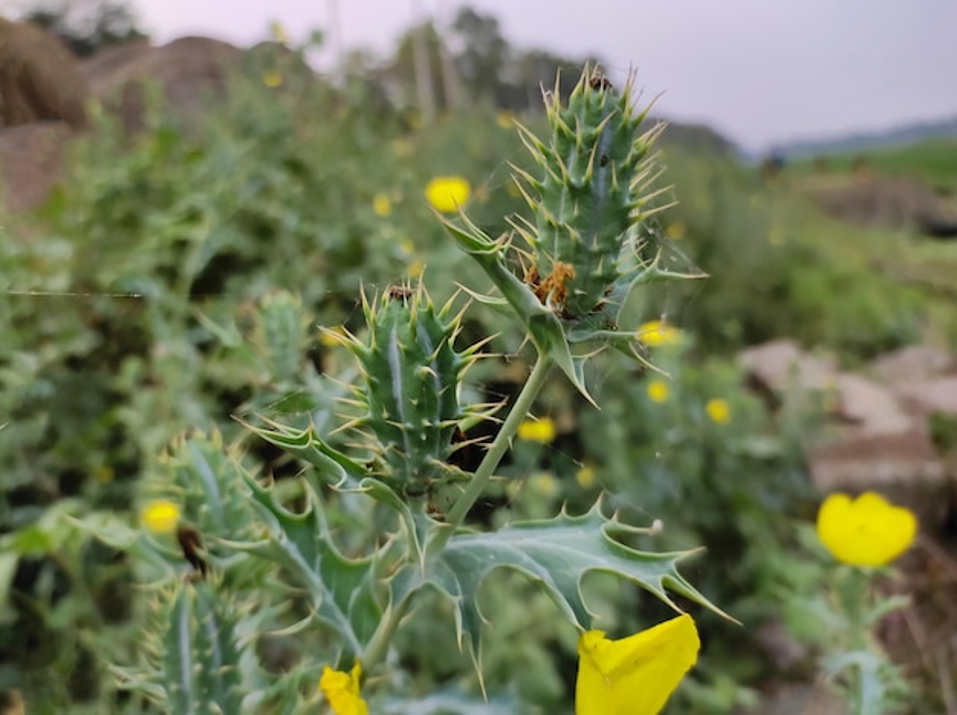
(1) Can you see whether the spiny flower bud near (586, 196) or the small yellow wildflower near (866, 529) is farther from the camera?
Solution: small yellow wildflower
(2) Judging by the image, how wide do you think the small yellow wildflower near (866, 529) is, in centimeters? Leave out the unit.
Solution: 3.5
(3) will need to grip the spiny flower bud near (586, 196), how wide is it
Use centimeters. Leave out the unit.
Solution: 2.2
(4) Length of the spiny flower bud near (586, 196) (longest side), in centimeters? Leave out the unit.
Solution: 4.4
